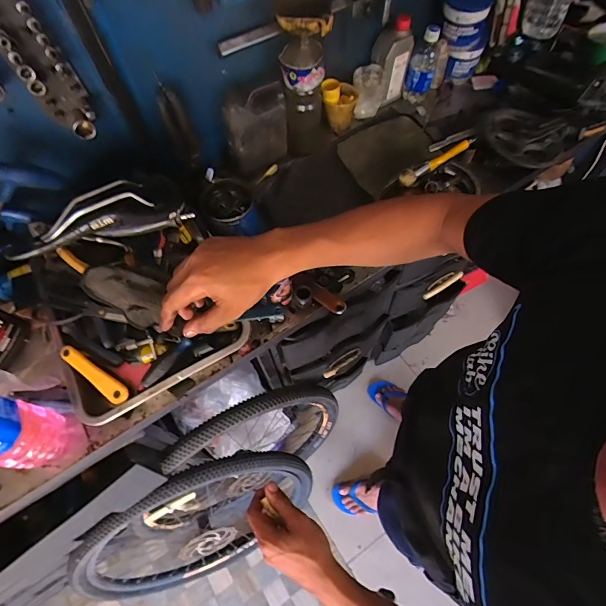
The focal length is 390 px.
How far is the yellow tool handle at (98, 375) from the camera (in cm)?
59.9
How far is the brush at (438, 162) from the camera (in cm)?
79.9
